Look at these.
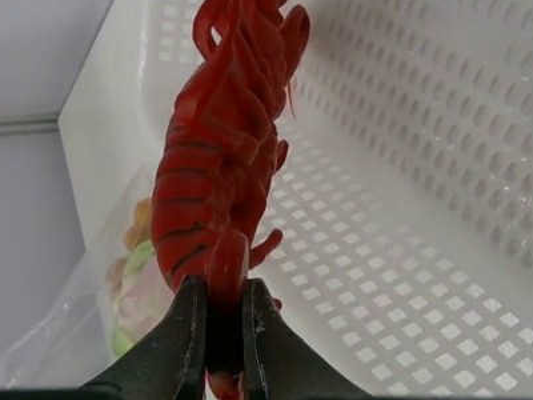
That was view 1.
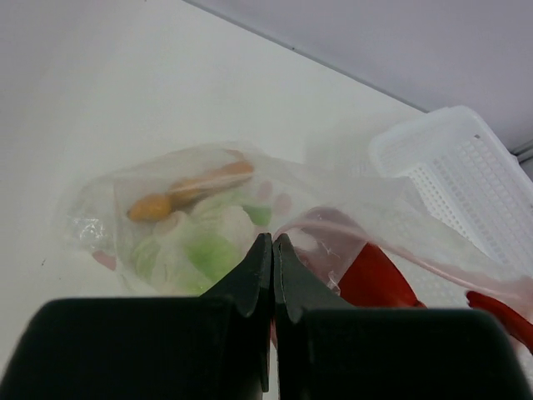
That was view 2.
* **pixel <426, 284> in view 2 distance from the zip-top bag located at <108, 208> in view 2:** 417 mm
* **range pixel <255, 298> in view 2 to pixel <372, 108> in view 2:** 559 mm
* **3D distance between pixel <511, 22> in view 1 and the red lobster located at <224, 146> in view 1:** 154 mm
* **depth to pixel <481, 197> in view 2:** 507 mm
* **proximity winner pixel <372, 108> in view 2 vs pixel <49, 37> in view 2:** pixel <49, 37> in view 2
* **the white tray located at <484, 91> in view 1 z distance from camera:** 263 mm
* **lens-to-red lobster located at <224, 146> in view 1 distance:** 189 mm
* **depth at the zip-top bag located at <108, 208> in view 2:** 330 mm
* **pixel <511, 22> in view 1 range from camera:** 247 mm
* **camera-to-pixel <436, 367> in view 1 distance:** 231 mm
